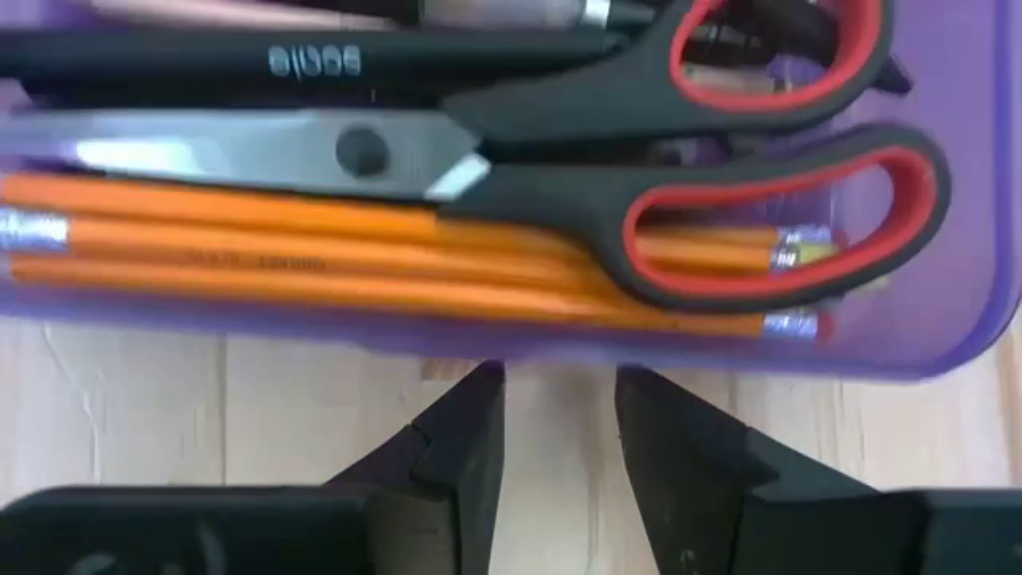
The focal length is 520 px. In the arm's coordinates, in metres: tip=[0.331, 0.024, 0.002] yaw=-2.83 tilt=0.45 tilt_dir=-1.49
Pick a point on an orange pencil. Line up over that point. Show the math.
Orange pencil: pixel (360, 293)
Where the gripper would land: (548, 372)
Error right in the picture ≈ -0.040 m
Error up in the picture ≈ 0.017 m
Picture right, in the arm's axes = (cos(yaw), sin(yaw)) = (cos(-2.83), sin(-2.83)) = (-0.952, -0.307)
Picture up, in the arm's axes = (-sin(yaw), cos(yaw)) = (0.307, -0.952)
Move = error right × picture right + error up × picture up = -0.040 × (-0.952, -0.307) + 0.017 × (0.307, -0.952) = (0.043, -0.004) m
Goal = tip + move = (0.331, 0.024) + (0.043, -0.004) = (0.374, 0.020) m
Length of the move = √(0.043² + (-0.004)²) = 0.043 m
Lined up before moving (within 0.02 m)? 0.043 ≥ 0.02, so no
